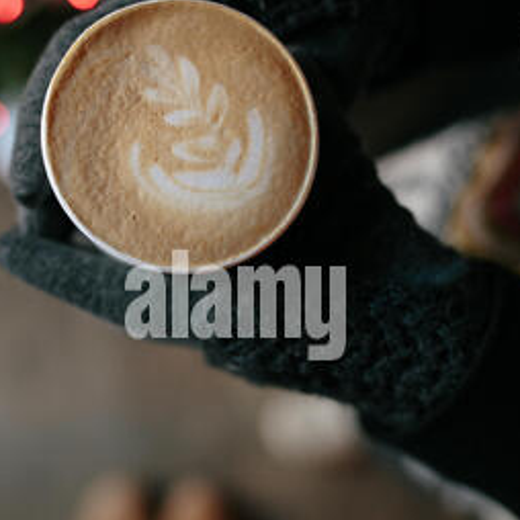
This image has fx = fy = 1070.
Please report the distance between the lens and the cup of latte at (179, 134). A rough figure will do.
35 cm.
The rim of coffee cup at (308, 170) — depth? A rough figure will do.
34 cm.
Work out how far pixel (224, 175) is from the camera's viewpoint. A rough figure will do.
35 cm.
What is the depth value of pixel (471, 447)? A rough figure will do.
37 cm.
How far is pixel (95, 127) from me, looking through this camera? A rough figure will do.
34 cm.
